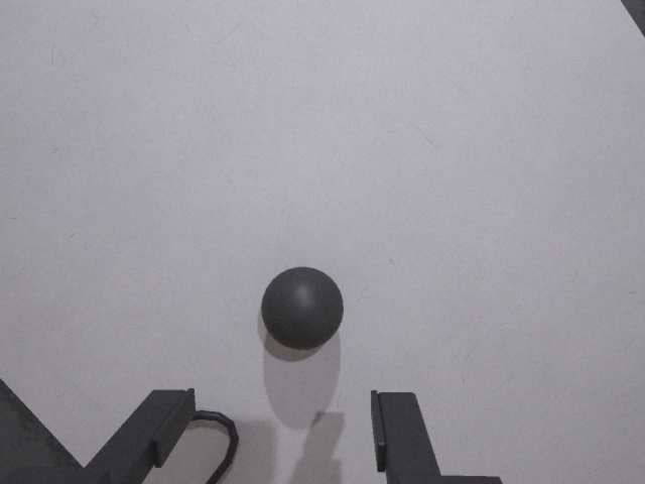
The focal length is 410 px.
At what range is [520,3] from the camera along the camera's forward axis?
0.209 m

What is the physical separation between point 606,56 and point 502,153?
0.071 metres

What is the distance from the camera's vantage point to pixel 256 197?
0.226m

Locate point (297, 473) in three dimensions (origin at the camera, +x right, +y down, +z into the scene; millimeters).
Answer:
(-15, 142, 248)

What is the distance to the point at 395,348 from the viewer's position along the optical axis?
0.775 ft

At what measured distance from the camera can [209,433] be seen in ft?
0.807

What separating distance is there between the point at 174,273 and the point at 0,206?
0.343 ft

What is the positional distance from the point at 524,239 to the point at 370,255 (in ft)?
0.282

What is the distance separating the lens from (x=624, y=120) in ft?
0.709

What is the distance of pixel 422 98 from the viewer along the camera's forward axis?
217mm

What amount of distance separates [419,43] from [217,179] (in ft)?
0.427

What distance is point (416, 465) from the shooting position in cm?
10.6

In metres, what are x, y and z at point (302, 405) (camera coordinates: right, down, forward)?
(-0.012, 0.098, 0.242)

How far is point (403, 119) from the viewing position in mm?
218

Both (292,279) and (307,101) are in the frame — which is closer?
(292,279)
